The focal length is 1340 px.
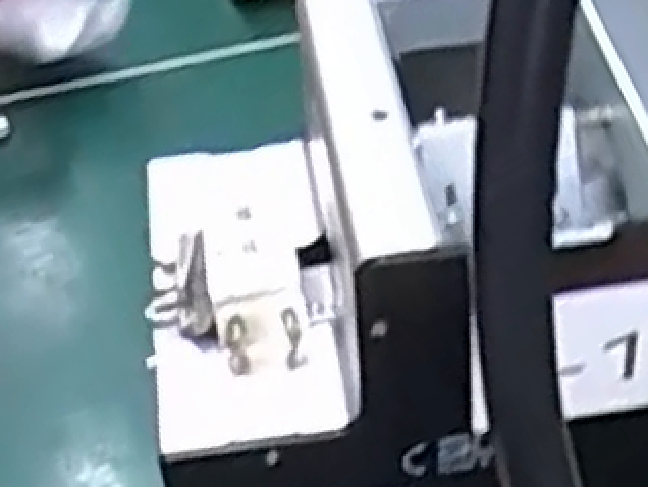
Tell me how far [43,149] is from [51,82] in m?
0.04

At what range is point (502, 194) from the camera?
102 millimetres

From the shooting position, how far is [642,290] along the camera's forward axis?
1.135 ft

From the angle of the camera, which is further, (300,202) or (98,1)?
(98,1)

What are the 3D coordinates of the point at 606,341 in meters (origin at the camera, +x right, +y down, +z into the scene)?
(0.075, 0.026, 0.357)

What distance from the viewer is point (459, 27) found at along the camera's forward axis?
0.42m

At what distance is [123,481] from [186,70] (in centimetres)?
22.7

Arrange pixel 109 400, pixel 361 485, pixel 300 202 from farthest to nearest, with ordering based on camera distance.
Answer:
1. pixel 109 400
2. pixel 300 202
3. pixel 361 485

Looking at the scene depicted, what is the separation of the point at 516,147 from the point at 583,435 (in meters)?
0.30

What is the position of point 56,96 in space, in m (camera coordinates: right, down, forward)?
(-0.120, -0.066, 0.600)

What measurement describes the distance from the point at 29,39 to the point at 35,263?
0.10 m

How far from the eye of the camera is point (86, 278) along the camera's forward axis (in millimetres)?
528

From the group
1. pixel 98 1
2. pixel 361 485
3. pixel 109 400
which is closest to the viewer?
pixel 361 485

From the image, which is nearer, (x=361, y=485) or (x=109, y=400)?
(x=361, y=485)

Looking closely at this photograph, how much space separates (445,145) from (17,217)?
0.24 m

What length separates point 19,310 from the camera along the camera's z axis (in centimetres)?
52.1

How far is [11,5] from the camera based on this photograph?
576 mm

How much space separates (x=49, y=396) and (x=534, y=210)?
0.40m

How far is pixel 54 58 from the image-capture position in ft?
1.90

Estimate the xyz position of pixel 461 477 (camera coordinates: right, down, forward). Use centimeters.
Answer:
(4.0, 6.7, 39.0)

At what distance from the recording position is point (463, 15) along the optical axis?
42.3 centimetres

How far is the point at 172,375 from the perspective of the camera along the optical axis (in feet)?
1.29
